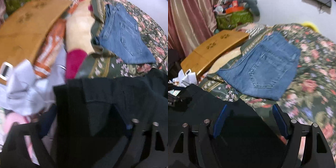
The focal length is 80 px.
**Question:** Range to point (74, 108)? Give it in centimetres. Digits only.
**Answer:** 9.7

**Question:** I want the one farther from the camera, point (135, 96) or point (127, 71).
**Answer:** point (127, 71)

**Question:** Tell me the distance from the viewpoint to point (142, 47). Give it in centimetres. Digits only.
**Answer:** 24.6

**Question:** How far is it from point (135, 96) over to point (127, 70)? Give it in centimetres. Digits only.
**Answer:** 11.8

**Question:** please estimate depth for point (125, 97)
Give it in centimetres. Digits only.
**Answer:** 10.8

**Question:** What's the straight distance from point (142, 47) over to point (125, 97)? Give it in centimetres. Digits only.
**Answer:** 29.5

